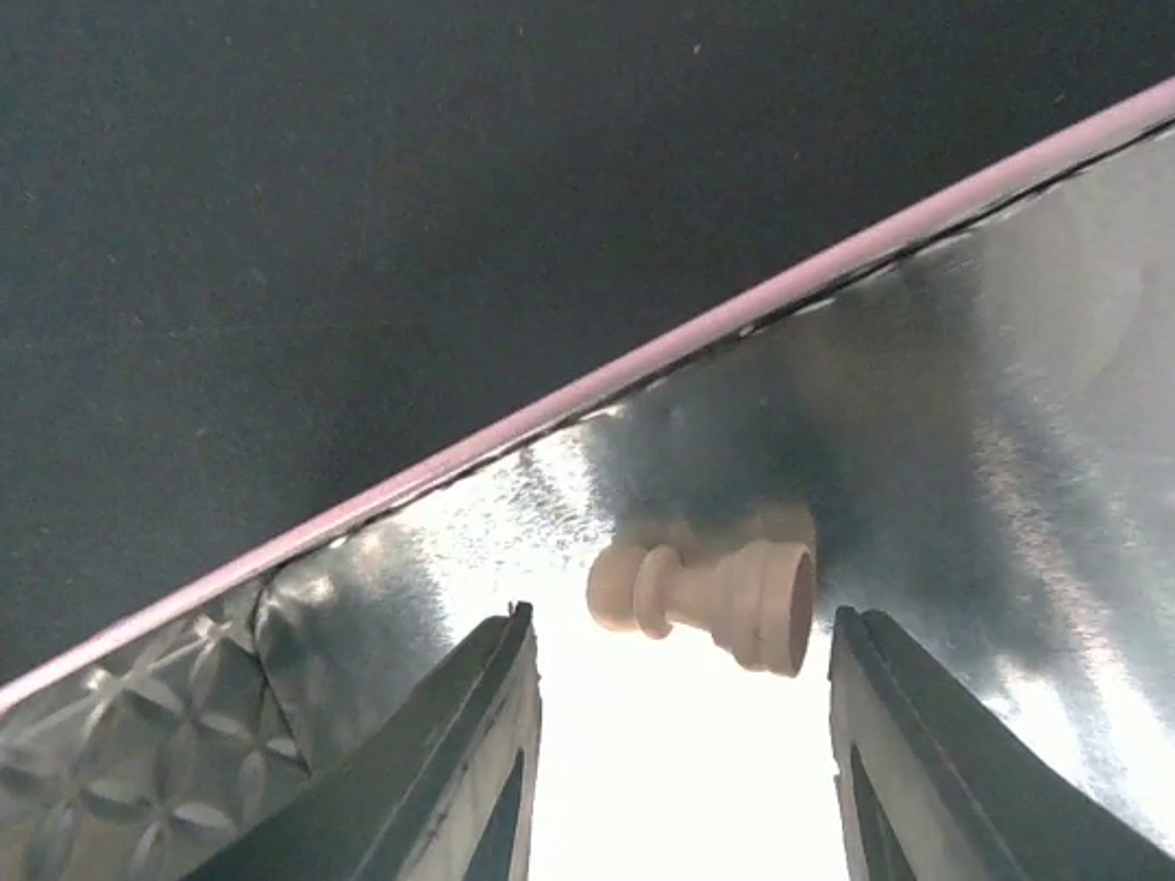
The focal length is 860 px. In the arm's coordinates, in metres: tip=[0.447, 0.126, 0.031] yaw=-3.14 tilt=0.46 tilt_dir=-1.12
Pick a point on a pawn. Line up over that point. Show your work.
Pawn: pixel (747, 597)
Going straight down, the gripper lands at: (695, 635)
Offset right in the picture ≈ 0.006 m
Offset up in the picture ≈ 0.006 m
Picture right, in the arm's axes = (cos(yaw), sin(yaw)) = (cos(-3.14), sin(-3.14)) = (-1.000, -0.002)
Picture up, in the arm's axes = (-sin(yaw), cos(yaw)) = (0.002, -1.000)
Move = offset right × picture right + offset up × picture up = 0.006 × (-1.000, -0.002) + 0.006 × (0.002, -1.000) = (-0.006, -0.006) m
New position = tip + move = (0.447, 0.126) + (-0.006, -0.006) = (0.441, 0.120) m
Length of the move = √((-0.006)² + (-0.006)²) = 0.008 m
Lined up before moving (within 0.02 m)? 0.008 < 0.02, so yes
